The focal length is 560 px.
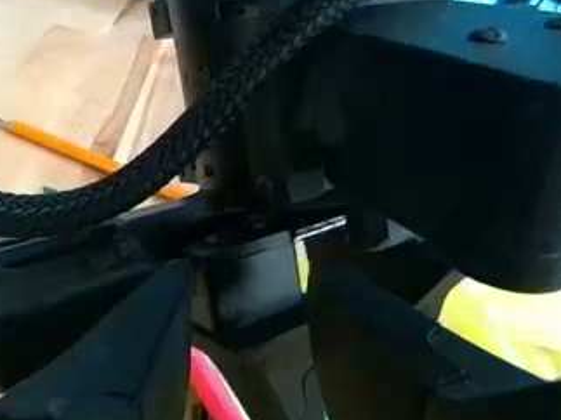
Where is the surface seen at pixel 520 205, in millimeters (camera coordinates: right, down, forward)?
(36, -1, 93)

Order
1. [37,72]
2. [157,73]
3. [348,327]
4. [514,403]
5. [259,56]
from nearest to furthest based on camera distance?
1. [514,403]
2. [348,327]
3. [259,56]
4. [37,72]
5. [157,73]

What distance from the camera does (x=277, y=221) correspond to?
131 mm

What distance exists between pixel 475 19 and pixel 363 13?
0.022m

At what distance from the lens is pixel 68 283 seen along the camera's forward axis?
10.1 cm

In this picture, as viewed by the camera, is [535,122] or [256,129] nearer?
[535,122]

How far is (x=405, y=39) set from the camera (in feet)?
0.341

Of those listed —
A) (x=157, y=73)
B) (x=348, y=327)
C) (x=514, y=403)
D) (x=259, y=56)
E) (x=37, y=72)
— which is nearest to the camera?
(x=514, y=403)

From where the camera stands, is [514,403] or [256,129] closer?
[514,403]

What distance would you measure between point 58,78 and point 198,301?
11.74 inches

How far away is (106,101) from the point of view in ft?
1.200

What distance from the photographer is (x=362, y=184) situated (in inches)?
4.72

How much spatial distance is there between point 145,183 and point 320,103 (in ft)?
0.136

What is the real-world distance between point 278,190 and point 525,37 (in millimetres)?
54

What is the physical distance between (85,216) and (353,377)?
2.14 inches

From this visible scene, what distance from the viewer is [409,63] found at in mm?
102

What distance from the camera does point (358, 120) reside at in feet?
0.380

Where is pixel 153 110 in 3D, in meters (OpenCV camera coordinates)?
(-0.086, -0.068, 0.376)

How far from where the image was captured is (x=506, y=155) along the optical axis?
9.2cm

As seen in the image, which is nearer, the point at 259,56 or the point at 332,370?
the point at 332,370

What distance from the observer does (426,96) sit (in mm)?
101

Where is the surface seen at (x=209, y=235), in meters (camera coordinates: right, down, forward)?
(-0.017, 0.006, 0.130)

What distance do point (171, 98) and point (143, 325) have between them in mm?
338
